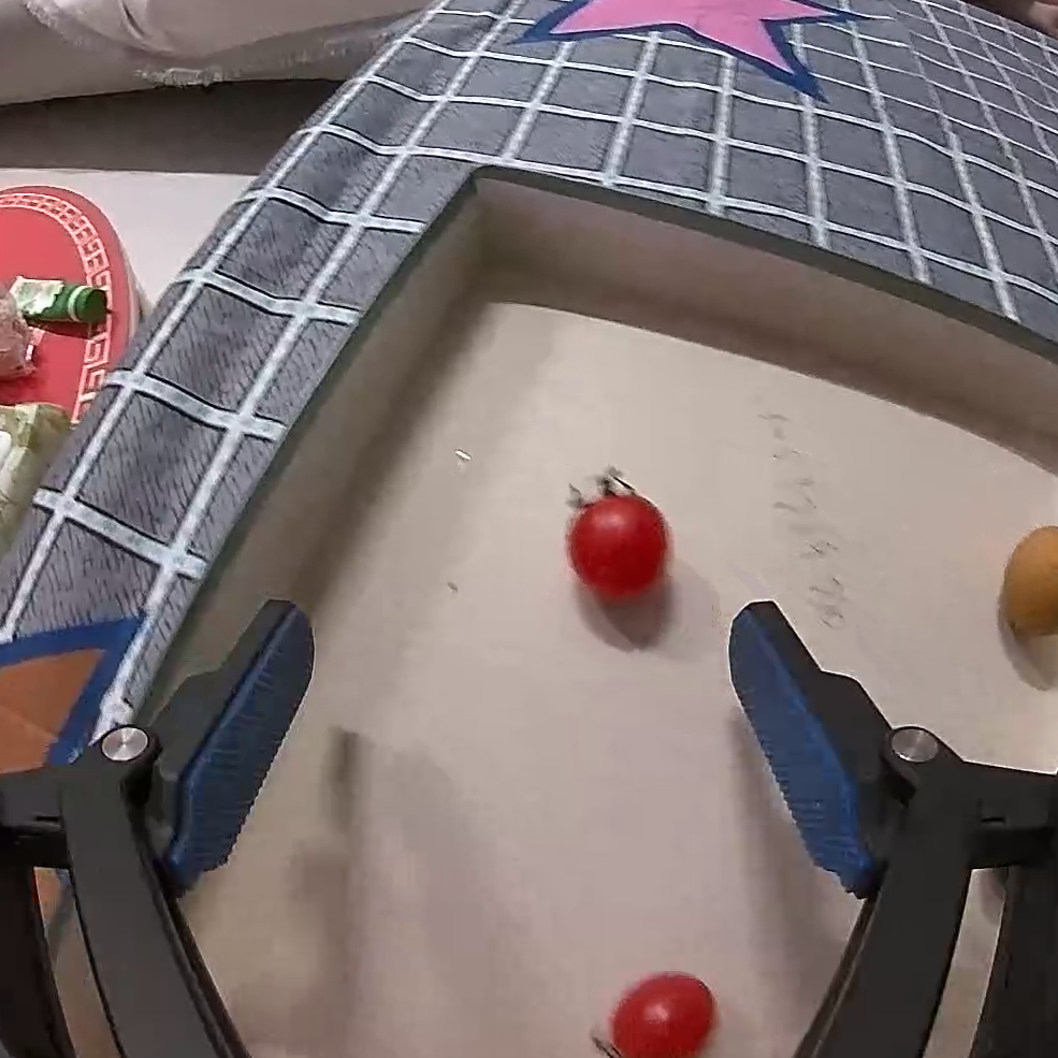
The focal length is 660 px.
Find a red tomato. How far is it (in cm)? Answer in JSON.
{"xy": [618, 540], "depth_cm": 13.2}
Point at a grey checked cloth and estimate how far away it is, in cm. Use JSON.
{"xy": [964, 157], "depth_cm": 24.4}
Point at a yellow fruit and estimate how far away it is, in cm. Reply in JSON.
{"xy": [1047, 583], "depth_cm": 11.9}
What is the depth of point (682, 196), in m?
0.221
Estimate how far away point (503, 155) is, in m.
0.234
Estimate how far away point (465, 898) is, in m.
0.110
